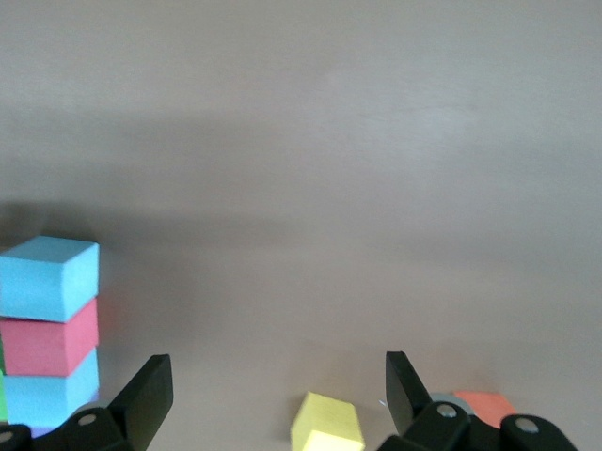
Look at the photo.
Euclidean distance to the light blue block at column 49, row 274 from fingertips: 27.4 centimeters.
vertical error from the tool axis to the yellow cube, wrist view: Down 18.8 centimeters.
fingertip-to-red block at column 40, row 348 distance: 30.9 centimeters.
end effector lateral offset to the yellow cube: Right 3.9 centimeters.
the yellow cube offset from the gripper tips along pointing direction: 22.1 centimeters.
